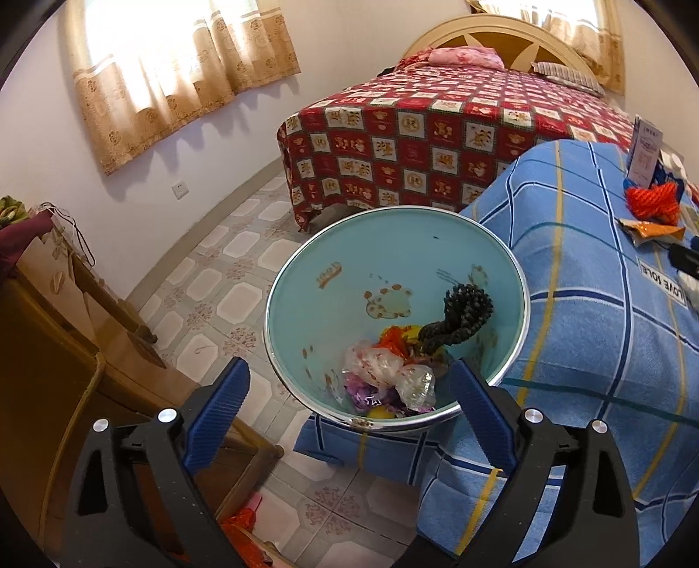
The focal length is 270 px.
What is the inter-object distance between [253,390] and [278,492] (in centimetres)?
35.0

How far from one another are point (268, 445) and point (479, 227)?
690 mm

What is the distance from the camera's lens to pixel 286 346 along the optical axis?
228 mm

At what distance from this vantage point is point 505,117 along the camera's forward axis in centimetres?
49.5

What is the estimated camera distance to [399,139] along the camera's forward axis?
0.707 meters

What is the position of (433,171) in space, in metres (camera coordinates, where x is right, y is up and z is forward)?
(0.251, 0.350, 0.733)

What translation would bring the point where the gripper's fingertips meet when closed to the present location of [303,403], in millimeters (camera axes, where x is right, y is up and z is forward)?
(-30, -42, 33)

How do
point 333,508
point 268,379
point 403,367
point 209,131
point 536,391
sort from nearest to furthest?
point 536,391, point 403,367, point 333,508, point 268,379, point 209,131

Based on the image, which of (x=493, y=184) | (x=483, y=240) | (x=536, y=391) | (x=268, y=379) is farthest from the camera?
(x=268, y=379)

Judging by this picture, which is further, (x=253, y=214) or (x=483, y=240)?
(x=253, y=214)

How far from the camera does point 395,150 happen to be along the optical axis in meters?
0.748

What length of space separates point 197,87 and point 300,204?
3.243 ft

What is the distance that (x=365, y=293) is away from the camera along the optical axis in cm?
35.7

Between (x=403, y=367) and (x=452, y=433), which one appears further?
(x=403, y=367)

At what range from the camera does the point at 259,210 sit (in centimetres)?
154.1

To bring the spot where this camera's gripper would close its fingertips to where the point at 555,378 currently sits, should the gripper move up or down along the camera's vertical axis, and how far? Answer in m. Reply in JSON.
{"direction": "down", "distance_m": 0.035}

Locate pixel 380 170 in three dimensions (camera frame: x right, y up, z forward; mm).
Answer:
(103, 387, 832)

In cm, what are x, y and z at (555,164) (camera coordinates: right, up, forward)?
(29.6, 17.7, 27.3)

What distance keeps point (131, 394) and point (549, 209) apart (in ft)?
1.819

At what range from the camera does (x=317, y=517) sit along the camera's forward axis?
1.693 feet

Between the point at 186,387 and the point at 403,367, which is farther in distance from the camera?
the point at 186,387

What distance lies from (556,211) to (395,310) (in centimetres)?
25.7

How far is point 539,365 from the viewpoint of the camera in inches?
6.39

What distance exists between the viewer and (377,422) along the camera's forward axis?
5.69 inches

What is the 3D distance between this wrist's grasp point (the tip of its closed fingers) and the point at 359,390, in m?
0.227

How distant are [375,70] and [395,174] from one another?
2241 millimetres

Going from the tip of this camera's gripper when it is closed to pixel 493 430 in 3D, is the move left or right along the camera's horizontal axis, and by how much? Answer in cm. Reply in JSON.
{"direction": "right", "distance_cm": 4.5}
